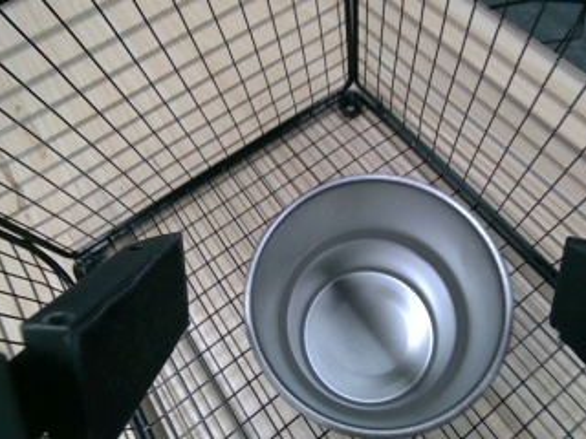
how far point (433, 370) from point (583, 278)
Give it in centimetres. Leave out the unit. 7.1
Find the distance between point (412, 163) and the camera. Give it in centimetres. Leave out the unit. 23.2
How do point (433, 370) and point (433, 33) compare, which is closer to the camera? point (433, 370)
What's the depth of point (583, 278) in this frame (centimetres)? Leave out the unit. 7.3
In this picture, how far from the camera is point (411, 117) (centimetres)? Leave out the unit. 24.1
